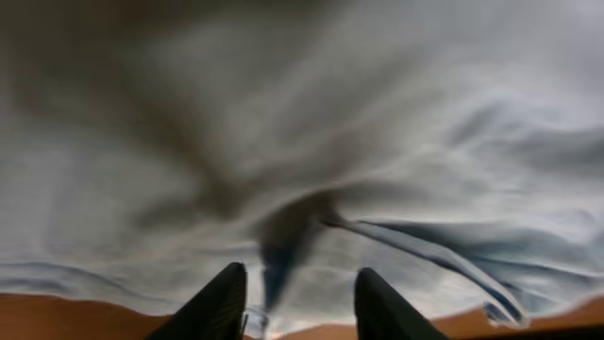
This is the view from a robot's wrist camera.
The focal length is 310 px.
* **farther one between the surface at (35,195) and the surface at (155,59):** The surface at (35,195)
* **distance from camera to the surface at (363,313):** 8.4 cm
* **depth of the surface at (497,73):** 7.8 cm
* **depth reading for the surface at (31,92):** 7.3 cm
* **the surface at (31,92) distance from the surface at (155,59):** 3.2 cm
